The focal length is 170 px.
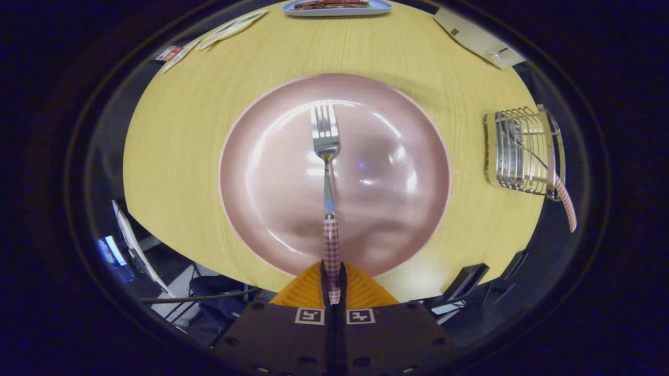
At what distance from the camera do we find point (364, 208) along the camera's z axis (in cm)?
16.7

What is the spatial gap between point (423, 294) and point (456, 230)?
126mm

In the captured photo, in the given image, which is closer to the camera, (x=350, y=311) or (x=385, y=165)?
(x=350, y=311)

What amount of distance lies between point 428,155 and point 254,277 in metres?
0.28

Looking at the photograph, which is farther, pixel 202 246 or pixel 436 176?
pixel 202 246

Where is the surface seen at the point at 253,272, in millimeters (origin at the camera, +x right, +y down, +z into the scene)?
(-116, 123, 191)

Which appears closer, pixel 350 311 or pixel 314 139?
pixel 350 311

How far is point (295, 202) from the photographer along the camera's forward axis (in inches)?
6.69

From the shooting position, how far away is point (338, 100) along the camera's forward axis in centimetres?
14.8

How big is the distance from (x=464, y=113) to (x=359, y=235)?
207mm

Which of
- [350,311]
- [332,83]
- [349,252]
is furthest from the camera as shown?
[349,252]

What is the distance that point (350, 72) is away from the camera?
14.7cm

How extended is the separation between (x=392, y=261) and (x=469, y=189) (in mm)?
130

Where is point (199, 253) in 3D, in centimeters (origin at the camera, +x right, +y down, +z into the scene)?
(-22.7, 11.0, 19.5)

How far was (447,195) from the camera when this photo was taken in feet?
0.46

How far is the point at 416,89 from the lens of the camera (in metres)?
0.14

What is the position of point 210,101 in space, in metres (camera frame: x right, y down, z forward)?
(-0.192, -0.161, 0.163)

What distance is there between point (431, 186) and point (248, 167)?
188 mm

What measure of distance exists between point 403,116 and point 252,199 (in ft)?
0.60

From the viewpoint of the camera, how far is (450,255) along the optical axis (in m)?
0.18

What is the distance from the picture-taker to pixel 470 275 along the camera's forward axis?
6.62 inches

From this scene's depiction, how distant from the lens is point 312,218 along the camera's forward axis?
0.17m

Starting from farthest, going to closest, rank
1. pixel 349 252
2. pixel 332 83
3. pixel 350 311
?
pixel 349 252 > pixel 332 83 > pixel 350 311
